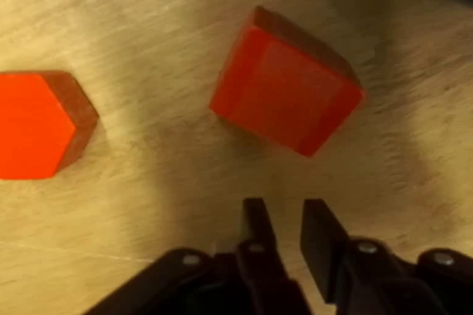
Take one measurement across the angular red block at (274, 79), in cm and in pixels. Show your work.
Physical span ~ 4.2 cm
Edge pixels: (229, 54), (345, 119)
Span in the image = sqrt((345 - 229)**2 + (119 - 54)**2) = 133 px
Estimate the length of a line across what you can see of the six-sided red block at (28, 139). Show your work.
Physical span ~ 3.5 cm
Edge pixels: (27, 71), (30, 179)
Span in the image = sqrt((30 - 27)**2 + (179 - 71)**2) = 108 px
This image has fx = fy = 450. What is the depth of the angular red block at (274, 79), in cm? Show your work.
Depth = focal length * physical span / span in the image = 450 * 4.2 / 133 = 14.2 cm
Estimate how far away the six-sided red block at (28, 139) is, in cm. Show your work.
Depth = focal length * physical span / span in the image = 450 * 3.5 / 108 = 14.6 cm
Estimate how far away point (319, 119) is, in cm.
14.5
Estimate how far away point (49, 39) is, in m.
0.17
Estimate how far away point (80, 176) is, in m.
0.18
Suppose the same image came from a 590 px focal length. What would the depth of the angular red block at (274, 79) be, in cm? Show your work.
Depth = focal length * physical span / span in the image = 590 * 4.2 / 133 = 18.6 cm
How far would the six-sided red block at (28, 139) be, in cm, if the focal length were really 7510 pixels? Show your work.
Depth = focal length * physical span / span in the image = 7510 * 3.5 / 108 = 243.4 cm
